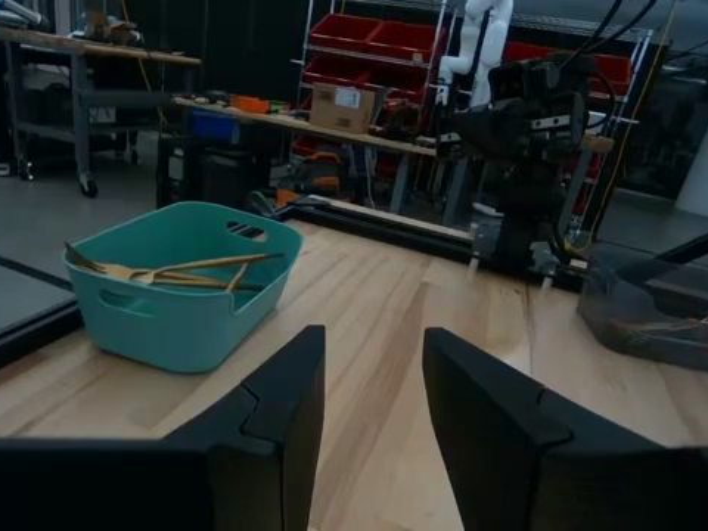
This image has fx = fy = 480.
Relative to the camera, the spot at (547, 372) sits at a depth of 47cm.
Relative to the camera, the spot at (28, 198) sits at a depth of 306cm.
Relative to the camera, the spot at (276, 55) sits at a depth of 450cm.
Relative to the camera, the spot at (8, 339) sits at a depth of 34cm.
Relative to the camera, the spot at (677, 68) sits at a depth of 464cm.
